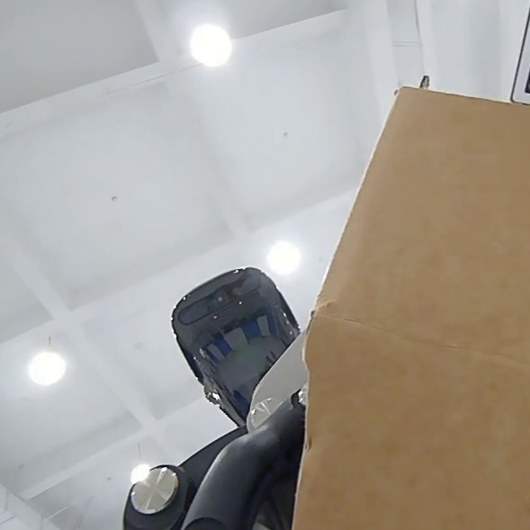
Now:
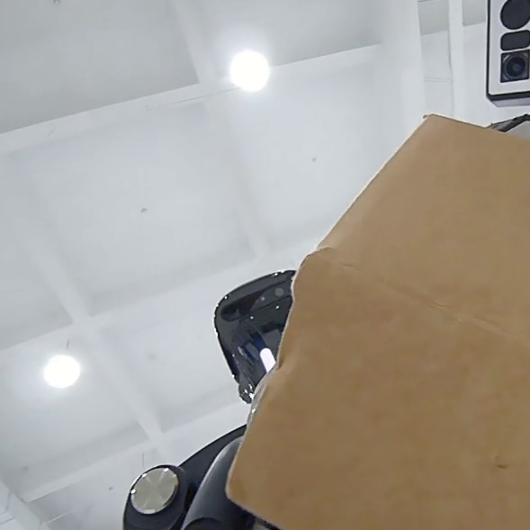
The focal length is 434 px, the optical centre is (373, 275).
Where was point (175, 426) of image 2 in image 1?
[169, 413]
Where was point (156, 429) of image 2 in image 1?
[149, 418]
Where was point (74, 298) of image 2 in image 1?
[51, 294]
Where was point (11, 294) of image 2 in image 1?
out of view
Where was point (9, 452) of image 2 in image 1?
[2, 452]
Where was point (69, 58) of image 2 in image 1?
[19, 44]
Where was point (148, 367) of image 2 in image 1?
[135, 357]
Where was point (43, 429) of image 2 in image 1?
[35, 427]
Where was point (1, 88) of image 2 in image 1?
out of view
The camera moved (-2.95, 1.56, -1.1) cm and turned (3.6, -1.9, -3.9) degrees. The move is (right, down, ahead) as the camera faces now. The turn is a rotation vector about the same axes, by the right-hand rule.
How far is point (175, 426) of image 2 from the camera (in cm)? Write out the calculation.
Same point in image 1: (169, 413)
Lens distortion: small
Without the rotation = (169, 413) rotated by (-3.6, 1.9, 3.9) degrees = (172, 427)
Disparity in x = 172 - 175 = -3 px, too small to triangulate
Estimated depth ~ 451.4 cm
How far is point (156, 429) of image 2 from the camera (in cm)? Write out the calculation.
Same point in image 1: (149, 418)
Lens distortion: small
Without the rotation = (149, 418) rotated by (-3.6, 1.9, 3.9) degrees = (152, 431)
Disparity in x = 152 - 156 = -4 px, too small to triangulate
Estimated depth ~ 444.6 cm
